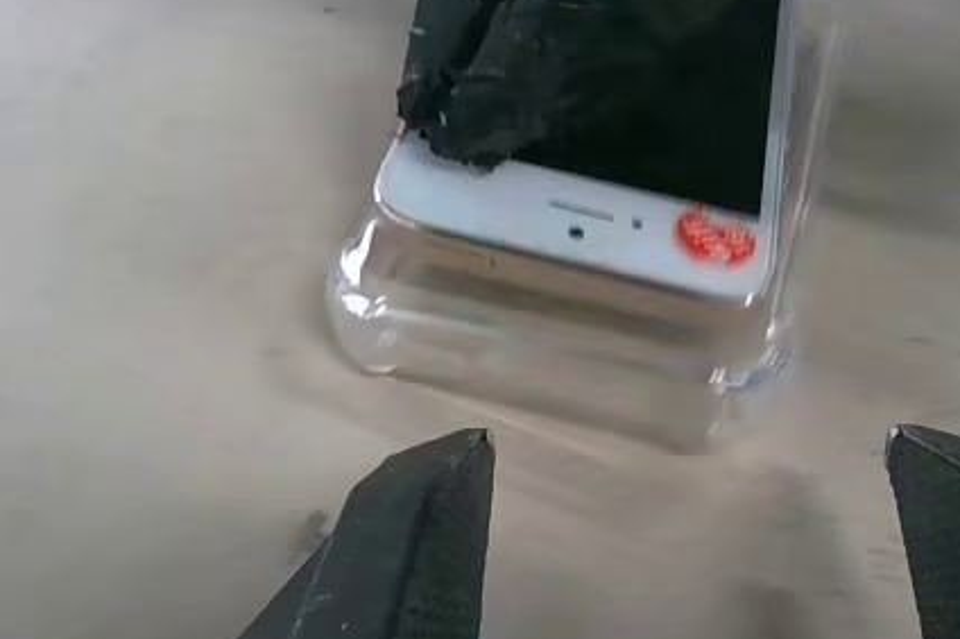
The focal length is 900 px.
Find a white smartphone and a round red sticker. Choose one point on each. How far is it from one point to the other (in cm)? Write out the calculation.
White smartphone: at (666, 202), depth ≈ 12.4 cm
Round red sticker: at (712, 239), depth ≈ 12.2 cm
Difference in the image plane ≈ 0.8 cm
Depth difference = 12.4 − 12.2 = 0.2 cm
Total distance = √(difference in the image plane² + depth difference²) = √(0.8² + 0.2²) = 0.8 cm
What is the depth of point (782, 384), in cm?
12.4
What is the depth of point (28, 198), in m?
0.121
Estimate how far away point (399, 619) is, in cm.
6.9
